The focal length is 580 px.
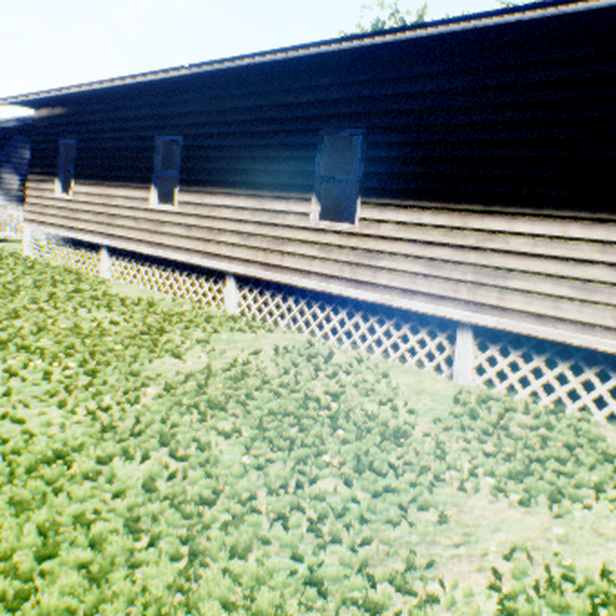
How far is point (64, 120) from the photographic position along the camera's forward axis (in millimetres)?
15968

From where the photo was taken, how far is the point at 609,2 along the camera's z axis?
16.3 feet

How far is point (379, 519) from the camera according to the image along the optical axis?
4.19m

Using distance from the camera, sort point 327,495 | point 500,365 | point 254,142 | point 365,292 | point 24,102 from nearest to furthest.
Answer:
1. point 327,495
2. point 500,365
3. point 365,292
4. point 254,142
5. point 24,102

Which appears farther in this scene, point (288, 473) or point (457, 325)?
point (457, 325)

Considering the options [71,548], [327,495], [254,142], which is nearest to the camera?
[71,548]

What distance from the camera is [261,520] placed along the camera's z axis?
398 cm

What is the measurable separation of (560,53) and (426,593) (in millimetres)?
6044

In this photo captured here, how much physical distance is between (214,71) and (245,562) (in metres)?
8.00

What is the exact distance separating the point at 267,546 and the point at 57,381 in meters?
3.79

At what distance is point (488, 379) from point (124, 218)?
943cm

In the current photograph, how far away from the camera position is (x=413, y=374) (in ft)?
26.3

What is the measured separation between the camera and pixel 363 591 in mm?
3325

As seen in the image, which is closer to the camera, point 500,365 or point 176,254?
point 500,365

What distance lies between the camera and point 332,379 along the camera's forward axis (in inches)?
295

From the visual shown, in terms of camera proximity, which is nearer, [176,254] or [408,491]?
[408,491]

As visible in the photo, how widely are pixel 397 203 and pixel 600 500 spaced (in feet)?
15.7

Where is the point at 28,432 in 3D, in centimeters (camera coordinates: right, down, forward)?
(-233, 100, 517)

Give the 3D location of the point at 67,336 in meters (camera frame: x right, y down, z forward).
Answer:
(-3.33, 0.34, 8.42)

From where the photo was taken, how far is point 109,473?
4464 millimetres

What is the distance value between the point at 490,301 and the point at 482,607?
15.1 ft

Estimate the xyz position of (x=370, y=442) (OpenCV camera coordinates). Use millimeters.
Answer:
(579, 1183, 5393)

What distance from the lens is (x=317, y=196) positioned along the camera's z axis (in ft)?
30.9
